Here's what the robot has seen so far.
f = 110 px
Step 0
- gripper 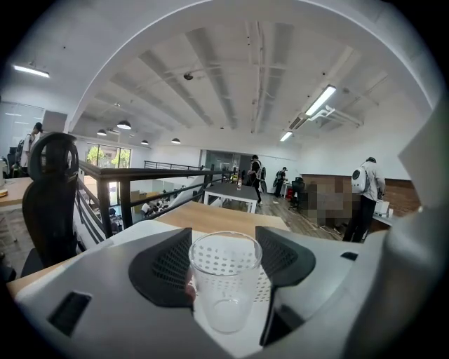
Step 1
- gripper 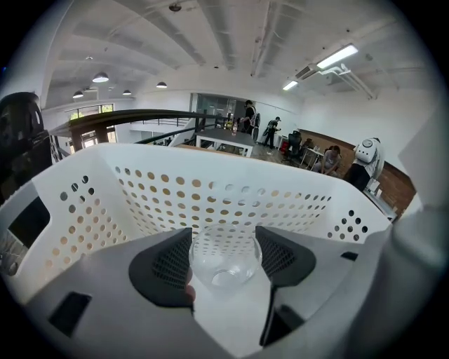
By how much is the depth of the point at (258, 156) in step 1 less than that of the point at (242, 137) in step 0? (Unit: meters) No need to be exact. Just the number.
2.3
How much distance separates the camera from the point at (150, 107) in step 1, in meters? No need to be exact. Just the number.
5.2
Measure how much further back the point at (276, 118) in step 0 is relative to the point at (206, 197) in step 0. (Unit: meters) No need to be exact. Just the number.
2.3
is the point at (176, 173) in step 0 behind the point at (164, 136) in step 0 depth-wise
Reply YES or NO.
NO
